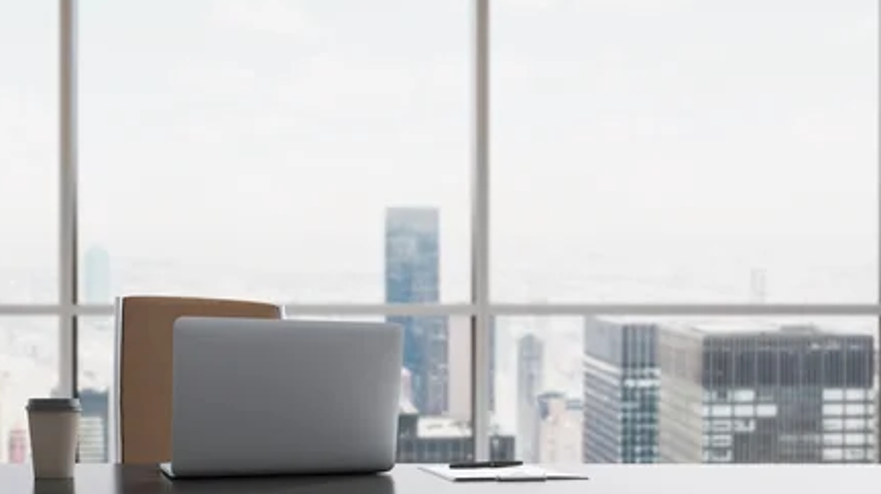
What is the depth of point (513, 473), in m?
2.439
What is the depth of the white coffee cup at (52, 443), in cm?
235.7
